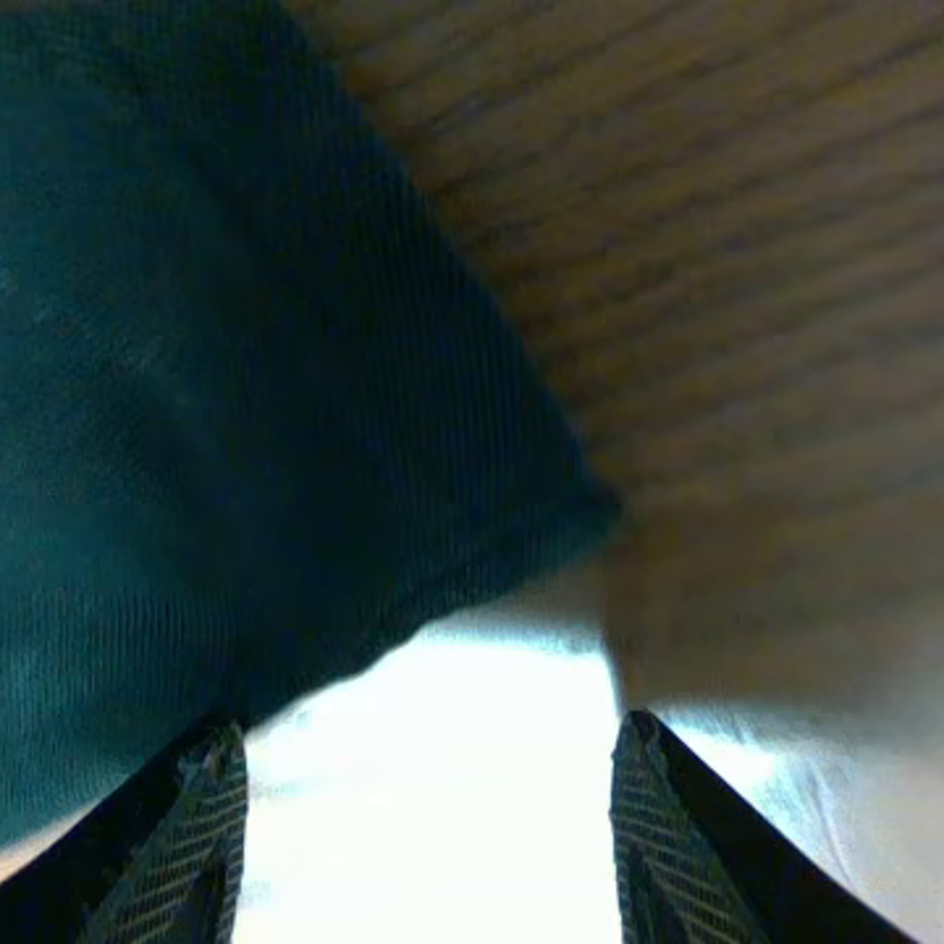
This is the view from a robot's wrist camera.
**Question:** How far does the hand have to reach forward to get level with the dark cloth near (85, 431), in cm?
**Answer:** 2.6 centimeters.

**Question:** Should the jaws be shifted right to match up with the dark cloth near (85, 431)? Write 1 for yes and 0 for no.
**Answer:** 0

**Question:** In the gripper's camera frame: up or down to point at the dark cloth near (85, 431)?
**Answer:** Up.

